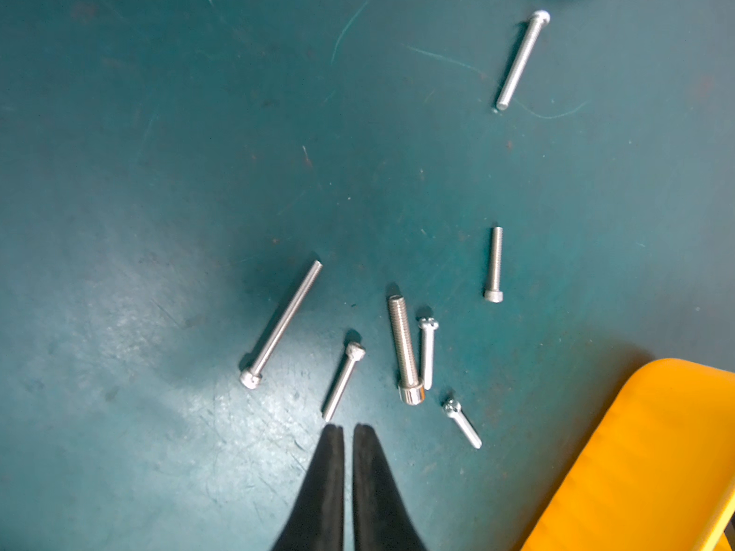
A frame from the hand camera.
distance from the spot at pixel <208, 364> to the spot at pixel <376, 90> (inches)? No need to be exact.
5
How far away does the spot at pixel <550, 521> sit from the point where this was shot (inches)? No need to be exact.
8
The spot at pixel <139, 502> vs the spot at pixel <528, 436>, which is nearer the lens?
spot at pixel <139, 502>
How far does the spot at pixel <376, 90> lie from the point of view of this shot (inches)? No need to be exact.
5
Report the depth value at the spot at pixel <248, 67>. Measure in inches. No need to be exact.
4
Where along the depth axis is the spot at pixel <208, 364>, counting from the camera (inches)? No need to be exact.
5
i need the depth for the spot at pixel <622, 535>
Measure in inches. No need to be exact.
7
